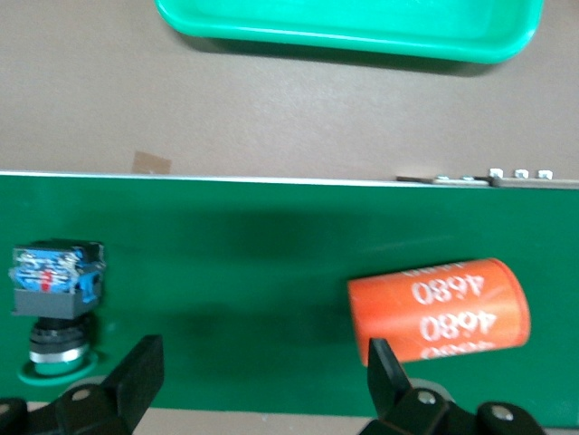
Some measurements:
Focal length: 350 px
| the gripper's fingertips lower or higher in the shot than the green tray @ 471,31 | lower |
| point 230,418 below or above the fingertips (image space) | below |
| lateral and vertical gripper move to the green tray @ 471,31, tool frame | 14.0 centimetres right and 18.2 centimetres up |
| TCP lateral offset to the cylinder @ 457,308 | 9.6 centimetres right |
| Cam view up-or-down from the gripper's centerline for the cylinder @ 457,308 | up |
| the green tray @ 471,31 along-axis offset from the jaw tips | 10.3 centimetres |
